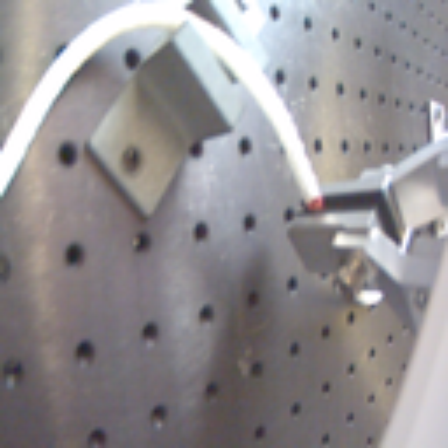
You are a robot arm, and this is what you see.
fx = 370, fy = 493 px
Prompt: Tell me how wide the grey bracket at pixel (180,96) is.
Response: I'd say 2.7 cm.

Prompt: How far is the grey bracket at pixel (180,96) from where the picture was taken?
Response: Maybe 11.8 cm.

